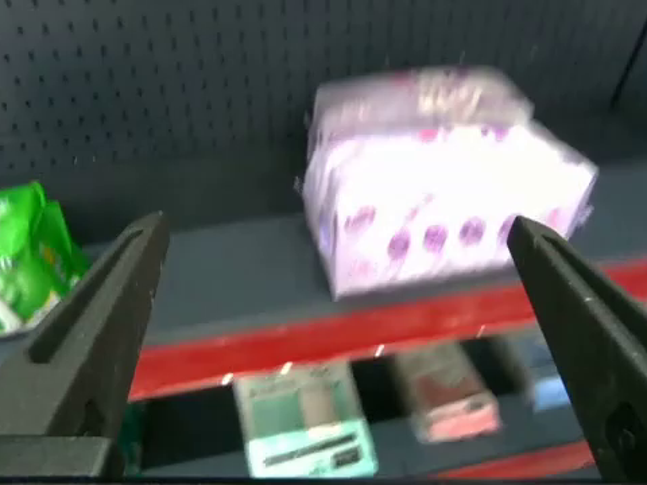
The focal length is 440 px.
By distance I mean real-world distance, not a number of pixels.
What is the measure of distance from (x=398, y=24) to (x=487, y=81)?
0.475 ft

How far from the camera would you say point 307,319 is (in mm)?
353

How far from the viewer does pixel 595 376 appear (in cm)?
9.4

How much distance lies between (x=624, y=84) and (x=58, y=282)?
2.422 ft

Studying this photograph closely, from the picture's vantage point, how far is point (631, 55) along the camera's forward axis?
24.30 inches

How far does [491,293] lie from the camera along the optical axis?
0.375 meters

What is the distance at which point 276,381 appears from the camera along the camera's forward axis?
641 mm

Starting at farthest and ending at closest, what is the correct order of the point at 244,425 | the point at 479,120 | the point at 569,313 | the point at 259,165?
the point at 244,425 → the point at 259,165 → the point at 479,120 → the point at 569,313

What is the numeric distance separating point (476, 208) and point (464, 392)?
0.456m

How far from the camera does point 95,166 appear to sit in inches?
21.13

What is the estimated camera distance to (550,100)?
61.9 cm

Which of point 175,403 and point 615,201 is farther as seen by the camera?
point 175,403

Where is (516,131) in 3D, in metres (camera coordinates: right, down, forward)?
(0.158, -0.091, 0.368)

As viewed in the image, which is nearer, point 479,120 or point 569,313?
point 569,313

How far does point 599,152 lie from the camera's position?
50.8 centimetres

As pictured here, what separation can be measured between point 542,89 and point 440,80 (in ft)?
0.841

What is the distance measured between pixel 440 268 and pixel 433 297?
0.024 meters

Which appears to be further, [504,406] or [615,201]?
[504,406]

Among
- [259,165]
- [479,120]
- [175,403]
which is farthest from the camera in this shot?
[175,403]

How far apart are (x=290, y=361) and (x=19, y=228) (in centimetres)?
21.9

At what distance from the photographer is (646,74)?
63.7cm

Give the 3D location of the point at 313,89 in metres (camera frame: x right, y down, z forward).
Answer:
(-0.013, -0.186, 0.540)

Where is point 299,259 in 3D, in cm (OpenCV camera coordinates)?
(-2.2, 1.6, 40.8)
